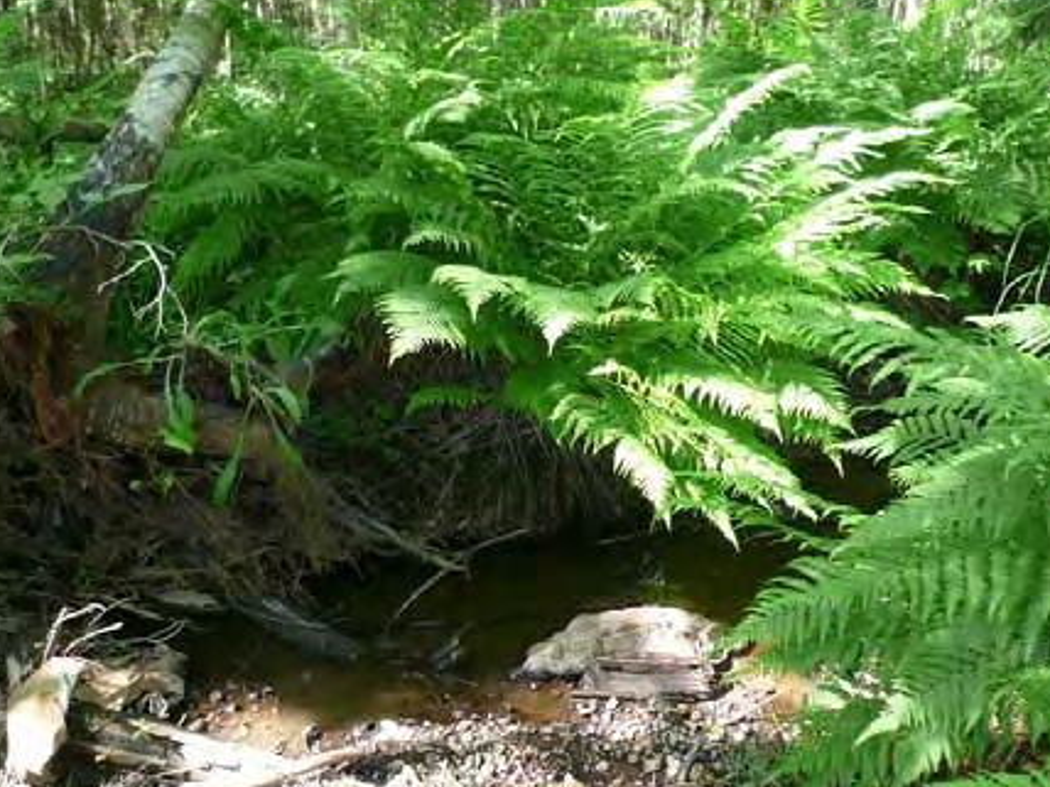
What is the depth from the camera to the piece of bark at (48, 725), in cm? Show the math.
Opposite edges: (56, 656), (19, 781)
Actual span parallel to the image plane ~ 35.3 cm
Apparent span = sqrt((56 - 19)**2 + (781 - 656)**2) = 130 px
Focal length ~ 1100 px
Depth = focal length * actual span / apparent span = 1100 * 35.3 / 130 = 298.7 cm
